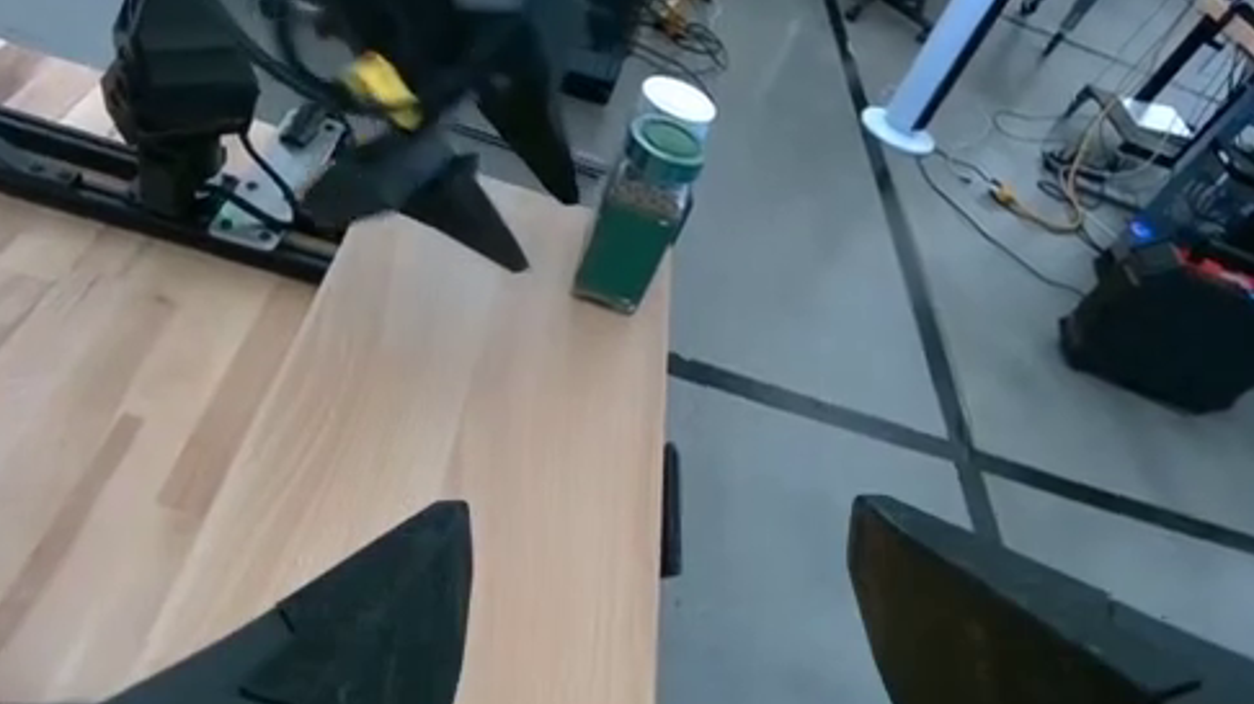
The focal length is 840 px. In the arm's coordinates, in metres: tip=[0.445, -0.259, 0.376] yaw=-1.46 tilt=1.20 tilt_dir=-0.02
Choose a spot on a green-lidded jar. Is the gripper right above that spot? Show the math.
Green-lidded jar: pixel (638, 220)
Spot straight below the gripper: below the image
Offset right in the image ≈ 0.071 m
Offset up in the image ≈ 0.341 m
Image right, in the arm's axes = (cos(yaw), sin(yaw)) = (cos(-1.46), sin(-1.46)) = (0.111, -0.994)
Image up, in the arm's axes = (-sin(yaw), cos(yaw)) = (0.994, 0.111)
Move = offset right × image right + offset up × image up = 0.071 × (0.111, -0.994) + 0.341 × (0.994, 0.111) = (0.347, -0.033) m
Goal = tip + move = (0.445, -0.259) + (0.347, -0.033) = (0.792, -0.292) m
Distance to move = √(0.347² + (-0.033)²) = 0.349 m
Lined up (within 0.02 m)? 0.349 ≥ 0.02, so no
